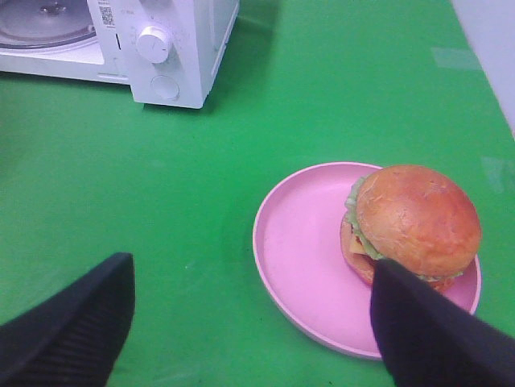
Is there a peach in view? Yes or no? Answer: no
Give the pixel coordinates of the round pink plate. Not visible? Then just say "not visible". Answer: [302, 267]
